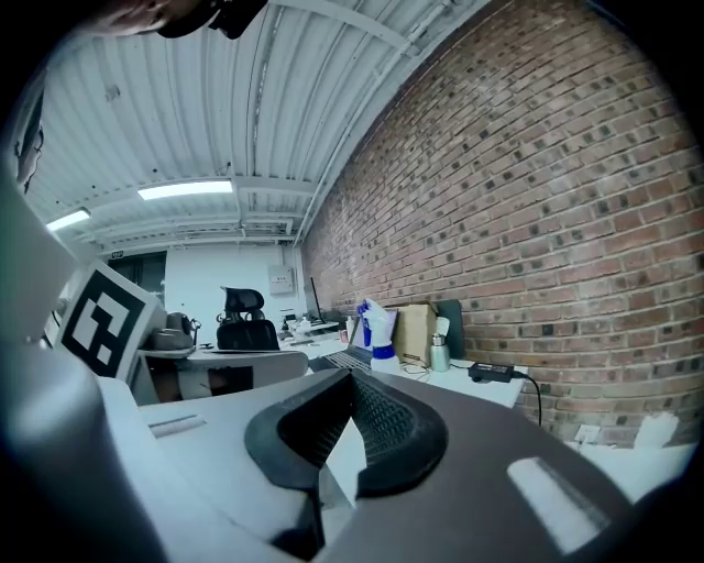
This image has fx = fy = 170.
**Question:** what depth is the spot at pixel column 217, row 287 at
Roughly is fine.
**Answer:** around 8 ft

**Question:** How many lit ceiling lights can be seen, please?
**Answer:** Two lit ceiling lights can be seen.

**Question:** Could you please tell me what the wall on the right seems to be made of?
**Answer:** Reddish-brown bricks and mortar

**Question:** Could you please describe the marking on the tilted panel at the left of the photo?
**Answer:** It has a black and white square pattern that looks like a fiducial marker.

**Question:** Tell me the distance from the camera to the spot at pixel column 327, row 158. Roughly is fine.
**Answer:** around 6 ft

